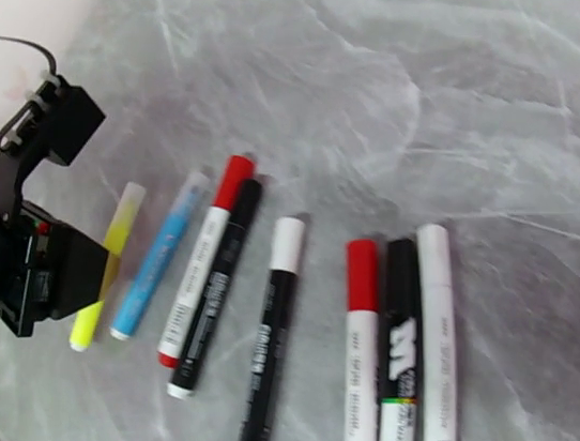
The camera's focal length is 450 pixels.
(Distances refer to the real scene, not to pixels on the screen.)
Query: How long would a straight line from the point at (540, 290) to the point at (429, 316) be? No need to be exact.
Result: 6 centimetres.
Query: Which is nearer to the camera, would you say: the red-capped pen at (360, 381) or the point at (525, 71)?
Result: The red-capped pen at (360, 381).
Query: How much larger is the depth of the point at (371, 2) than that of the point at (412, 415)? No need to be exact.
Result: 13 centimetres.
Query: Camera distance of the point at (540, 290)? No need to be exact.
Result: 19 centimetres.
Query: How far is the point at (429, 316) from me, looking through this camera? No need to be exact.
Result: 20 centimetres.
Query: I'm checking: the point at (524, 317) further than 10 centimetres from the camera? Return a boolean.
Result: True
